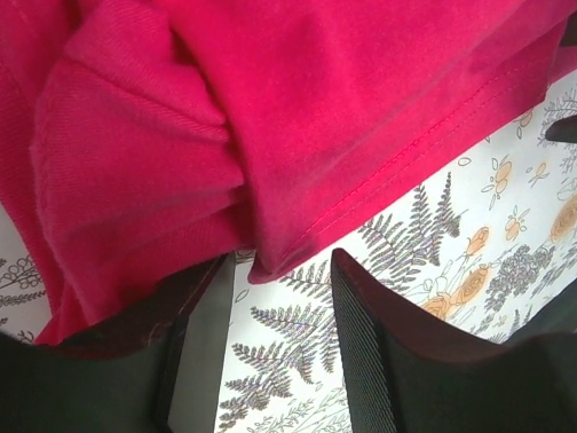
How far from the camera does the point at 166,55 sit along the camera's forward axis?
0.090 m

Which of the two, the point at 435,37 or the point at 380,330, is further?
the point at 435,37

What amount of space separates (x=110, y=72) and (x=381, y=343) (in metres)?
0.070

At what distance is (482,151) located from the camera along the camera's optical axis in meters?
0.216

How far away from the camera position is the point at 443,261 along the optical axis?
0.810 ft

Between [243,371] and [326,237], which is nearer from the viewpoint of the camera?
[326,237]

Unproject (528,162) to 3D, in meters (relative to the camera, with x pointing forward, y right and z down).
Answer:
(0.249, 0.134, -0.030)

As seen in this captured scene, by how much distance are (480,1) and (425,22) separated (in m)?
0.020

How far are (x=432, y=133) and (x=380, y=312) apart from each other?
98 millimetres

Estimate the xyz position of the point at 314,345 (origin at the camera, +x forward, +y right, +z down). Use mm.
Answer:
(213, 12, 60)

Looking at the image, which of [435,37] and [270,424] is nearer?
[435,37]

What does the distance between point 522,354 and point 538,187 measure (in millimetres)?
274

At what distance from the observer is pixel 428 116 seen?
0.518 feet

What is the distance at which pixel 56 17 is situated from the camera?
0.282 ft

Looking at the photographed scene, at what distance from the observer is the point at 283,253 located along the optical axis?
0.141 meters

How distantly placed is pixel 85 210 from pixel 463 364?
0.080 metres

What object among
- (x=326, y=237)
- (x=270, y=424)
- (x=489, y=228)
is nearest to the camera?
(x=326, y=237)

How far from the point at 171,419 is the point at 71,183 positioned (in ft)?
0.166

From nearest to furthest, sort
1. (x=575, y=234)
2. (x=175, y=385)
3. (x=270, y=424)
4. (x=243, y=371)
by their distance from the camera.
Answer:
(x=175, y=385), (x=243, y=371), (x=270, y=424), (x=575, y=234)

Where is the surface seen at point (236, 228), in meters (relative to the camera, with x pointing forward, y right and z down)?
(0.128, -0.015, 0.003)

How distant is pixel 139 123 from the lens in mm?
93

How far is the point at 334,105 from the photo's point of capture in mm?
110

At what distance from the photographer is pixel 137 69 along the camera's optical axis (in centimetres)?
8.6
